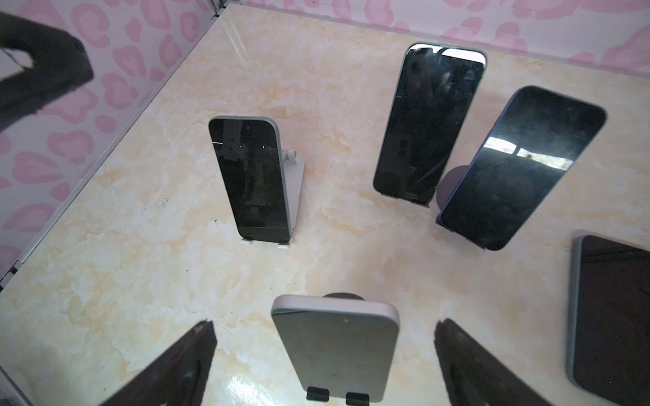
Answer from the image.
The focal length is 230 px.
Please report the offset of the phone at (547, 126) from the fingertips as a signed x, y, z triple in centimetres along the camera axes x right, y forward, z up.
(20.3, 11.0, 11.6)
